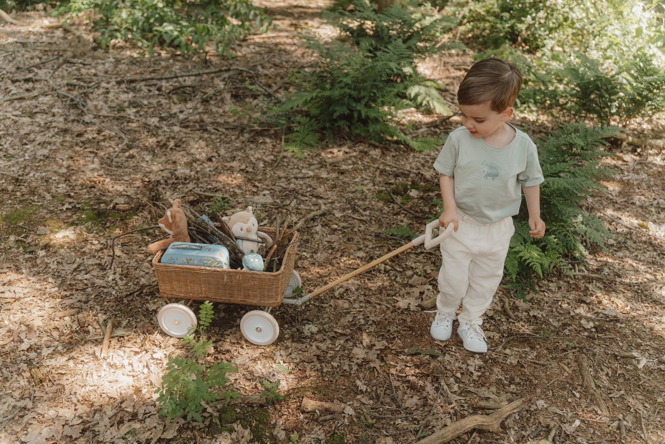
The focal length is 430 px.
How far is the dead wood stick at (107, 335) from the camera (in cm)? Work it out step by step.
Endpoints: (111, 317), (102, 358)
Real span ≈ 32.9 cm
Apparent span = √((111 − 102)² + (358 − 317)²) = 42 px
Distance from the camera = focal length × real span / apparent span = 430 × 32.9 / 42 = 336.8 cm
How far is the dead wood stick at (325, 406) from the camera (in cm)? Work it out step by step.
Endpoints: (301, 404), (343, 410)
Real span ≈ 30.2 cm
Apparent span = √((343 − 301)² + (410 − 404)²) = 42 px
Distance from the camera = focal length × real span / apparent span = 430 × 30.2 / 42 = 309.2 cm
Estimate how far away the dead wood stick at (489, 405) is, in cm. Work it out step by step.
Endpoints: (475, 404), (507, 404)
Real span ≈ 23.0 cm
Apparent span = 507 − 475 = 32 px
Distance from the camera = focal length × real span / apparent span = 430 × 23.0 / 32 = 309.1 cm
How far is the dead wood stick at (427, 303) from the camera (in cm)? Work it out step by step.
Endpoints: (417, 306), (436, 299)
Real span ≈ 18.7 cm
Apparent span = √((436 − 417)² + (306 − 299)²) = 20 px
Distance from the camera = focal length × real span / apparent span = 430 × 18.7 / 20 = 402.1 cm
